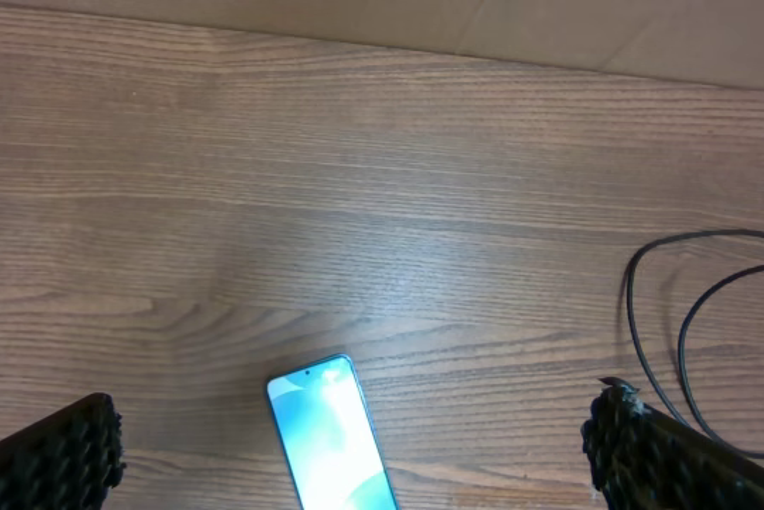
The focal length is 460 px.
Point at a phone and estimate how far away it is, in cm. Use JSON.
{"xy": [326, 429], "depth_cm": 38.2}
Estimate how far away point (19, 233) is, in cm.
38.9
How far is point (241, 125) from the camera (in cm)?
41.8
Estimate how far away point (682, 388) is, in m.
0.420
